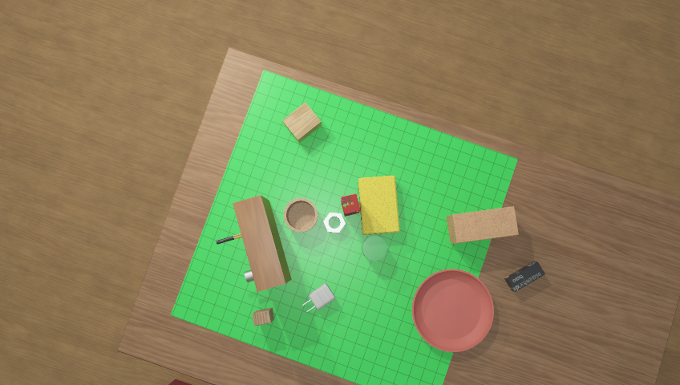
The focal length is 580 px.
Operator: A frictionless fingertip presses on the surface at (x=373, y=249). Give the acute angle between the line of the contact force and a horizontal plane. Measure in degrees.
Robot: 90
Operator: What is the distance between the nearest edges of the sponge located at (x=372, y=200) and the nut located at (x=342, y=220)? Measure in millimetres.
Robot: 27
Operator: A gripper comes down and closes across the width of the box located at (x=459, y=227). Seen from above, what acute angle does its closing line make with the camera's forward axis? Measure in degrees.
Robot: 8
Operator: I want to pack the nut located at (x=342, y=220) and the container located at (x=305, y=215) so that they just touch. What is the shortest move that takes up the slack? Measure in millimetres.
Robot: 10
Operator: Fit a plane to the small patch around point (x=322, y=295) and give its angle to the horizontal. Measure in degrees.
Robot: 0
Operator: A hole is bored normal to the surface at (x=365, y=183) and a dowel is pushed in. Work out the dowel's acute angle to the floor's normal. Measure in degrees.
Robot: 1
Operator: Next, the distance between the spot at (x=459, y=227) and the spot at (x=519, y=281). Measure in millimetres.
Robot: 141
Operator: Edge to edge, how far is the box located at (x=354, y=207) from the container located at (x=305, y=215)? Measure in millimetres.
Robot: 42
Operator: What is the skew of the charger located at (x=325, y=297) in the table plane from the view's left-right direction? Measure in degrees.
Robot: 34
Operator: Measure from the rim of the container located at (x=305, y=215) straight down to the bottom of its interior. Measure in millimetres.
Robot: 28
